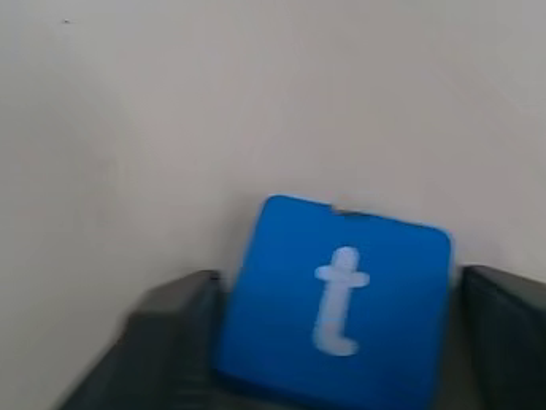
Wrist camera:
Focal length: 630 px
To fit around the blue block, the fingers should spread 3.2 cm.
